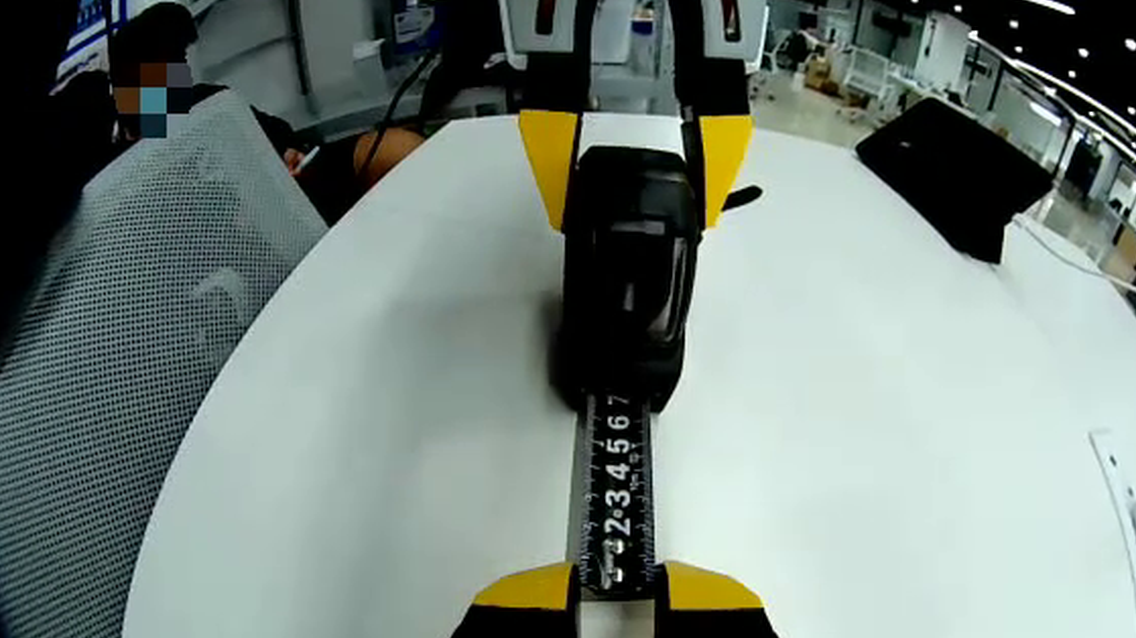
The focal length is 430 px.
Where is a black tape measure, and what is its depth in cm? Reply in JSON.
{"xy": [616, 555], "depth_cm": 12.1}
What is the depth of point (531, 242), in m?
0.259
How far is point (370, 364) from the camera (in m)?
0.185
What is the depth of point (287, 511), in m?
0.129
